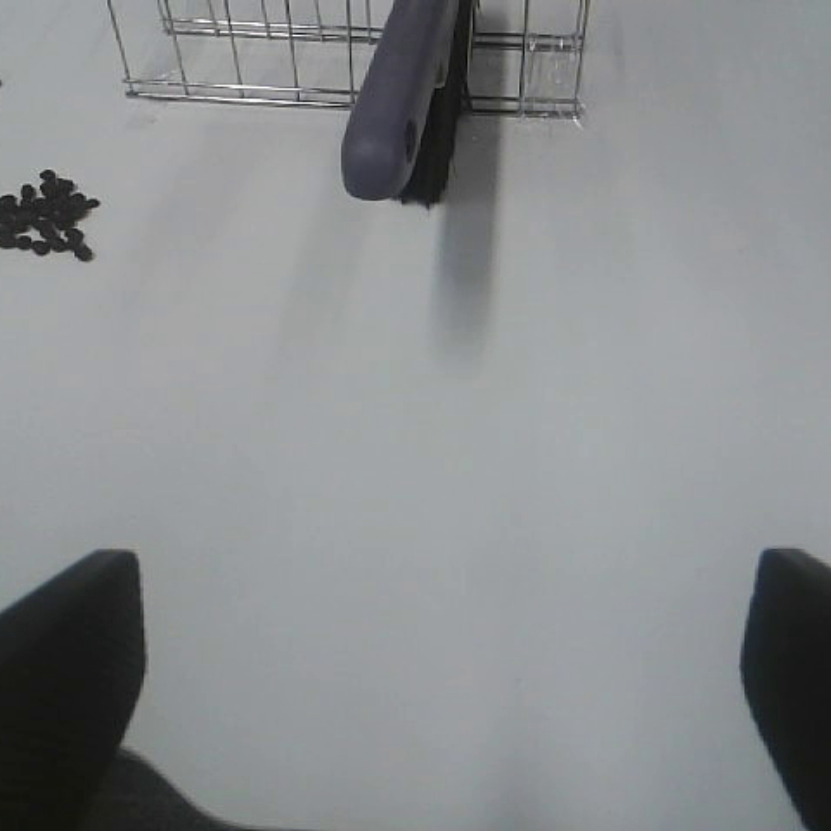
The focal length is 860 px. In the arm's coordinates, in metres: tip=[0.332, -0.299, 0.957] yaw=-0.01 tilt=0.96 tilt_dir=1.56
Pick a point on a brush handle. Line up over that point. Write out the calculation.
Brush handle: at (385, 128)
Where the gripper would land: below the picture
Error right in the picture ≈ -0.020 m
Error up in the picture ≈ 0.232 m
Picture right, in the arm's axes = (cos(yaw), sin(yaw)) = (cos(-0.01), sin(-0.01)) = (1.000, -0.010)
Picture up, in the arm's axes = (-sin(yaw), cos(yaw)) = (0.010, 1.000)
Move = error right · picture right + error up · picture up = -0.020 · (1.000, -0.010) + 0.232 · (0.010, 1.000) = (-0.018, 0.232) m
New position = tip + move = (0.332, -0.299) + (-0.018, 0.232) = (0.314, -0.067) m
Length of the move = √((-0.018)² + 0.232²) = 0.233 m
Lined up before moving (within 0.02 m)? 0.233 ≥ 0.02, so no
